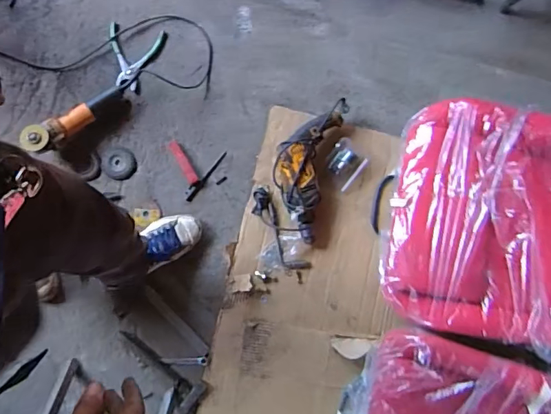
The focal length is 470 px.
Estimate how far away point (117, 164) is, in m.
1.208
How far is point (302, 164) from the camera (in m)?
1.171
